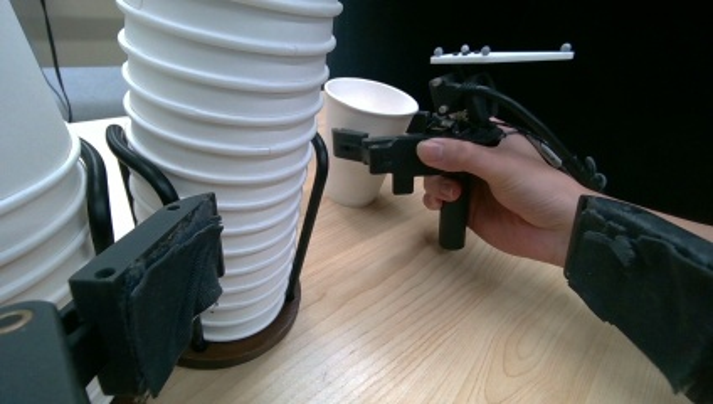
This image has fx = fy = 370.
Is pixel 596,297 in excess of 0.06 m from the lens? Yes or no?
yes

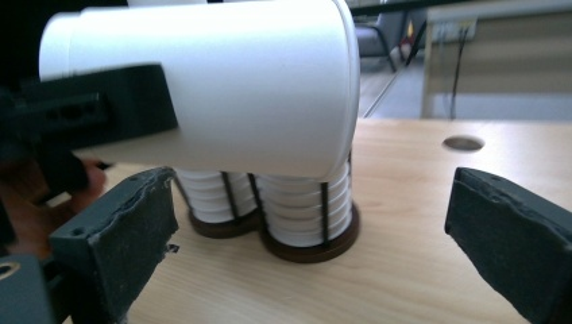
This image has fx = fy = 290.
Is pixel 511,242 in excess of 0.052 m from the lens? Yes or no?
yes

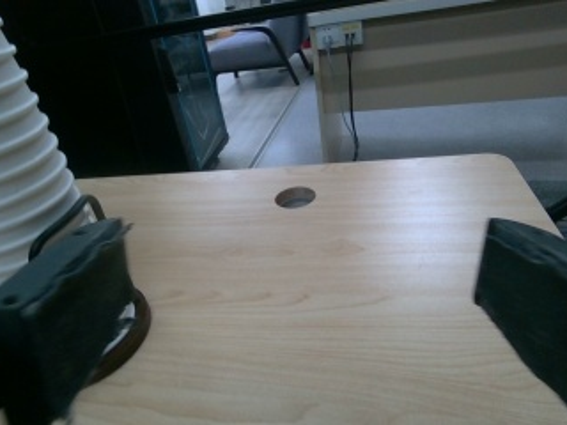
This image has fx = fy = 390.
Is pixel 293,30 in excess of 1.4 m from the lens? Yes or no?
yes

